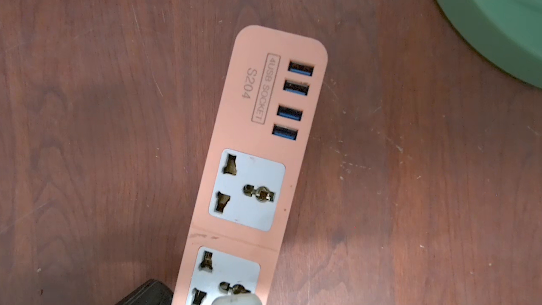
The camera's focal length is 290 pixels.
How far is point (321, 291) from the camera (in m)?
0.180
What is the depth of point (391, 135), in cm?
17.8
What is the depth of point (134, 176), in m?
0.190
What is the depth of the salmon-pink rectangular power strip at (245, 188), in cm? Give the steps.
Real span ≈ 5.5 cm
Opposite edges: (202, 178), (292, 200)
Apparent span = √((292 - 202)² + (200 - 178)²) = 93 px
Depth = focal length · real span / apparent span = 290 · 5.5 / 93 = 17.2 cm
